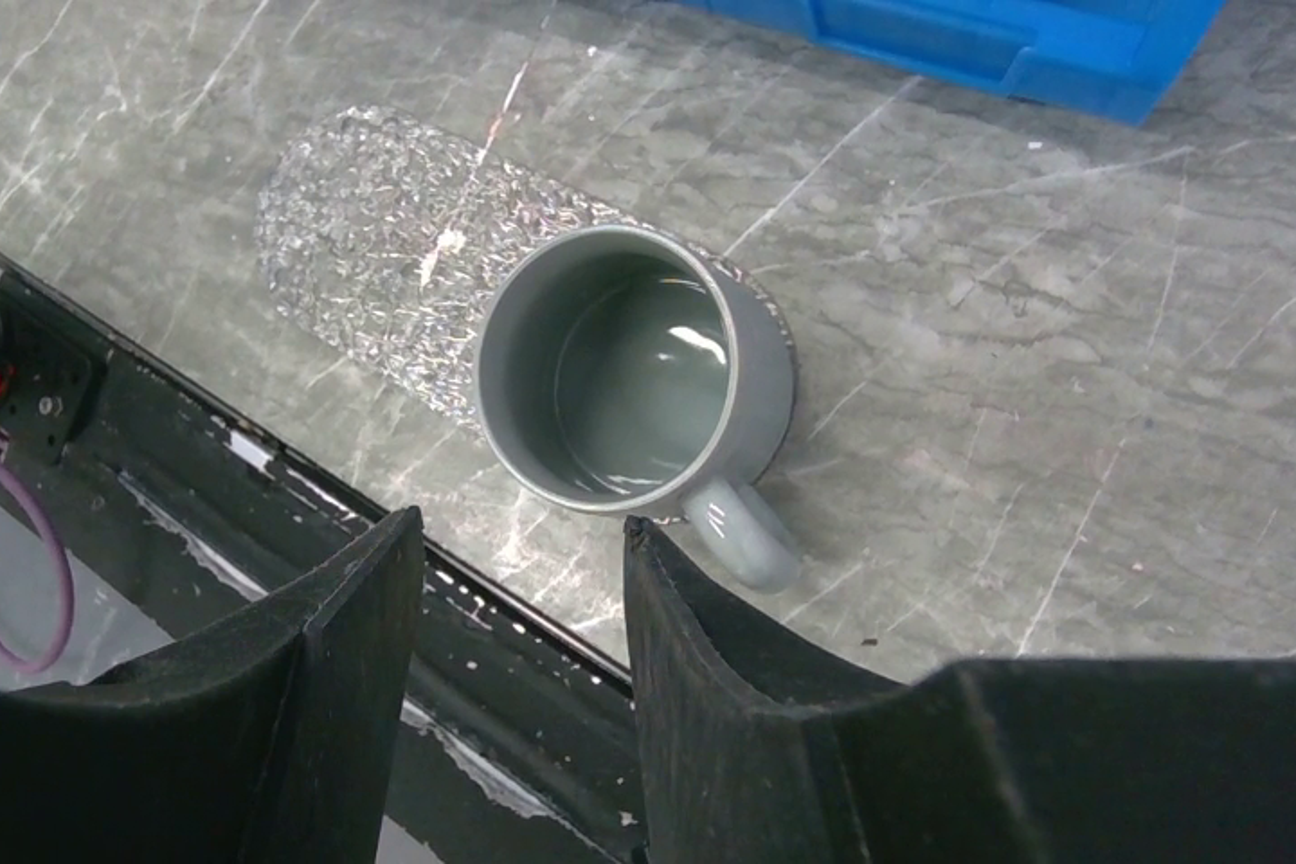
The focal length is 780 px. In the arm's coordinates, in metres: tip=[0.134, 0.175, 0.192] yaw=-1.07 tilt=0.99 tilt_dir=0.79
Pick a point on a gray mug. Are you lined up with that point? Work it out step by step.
Gray mug: pixel (632, 351)
Spot straight below the gripper: (719, 498)
Error right in the image ≈ -0.033 m
Error up in the image ≈ 0.061 m
Image right, in the arm's axes = (cos(yaw), sin(yaw)) = (cos(-1.07), sin(-1.07)) = (0.480, -0.877)
Image up, in the arm's axes = (-sin(yaw), cos(yaw)) = (0.877, 0.480)
Move = error right × image right + error up × image up = -0.033 × (0.480, -0.877) + 0.061 × (0.877, 0.480) = (0.038, 0.058) m
Goal = tip + move = (0.134, 0.175) + (0.038, 0.058) = (0.172, 0.233) m
Length of the move = √(0.038² + 0.058²) = 0.069 m
Lined up (within 0.02 m)? 0.069 ≥ 0.02, so no
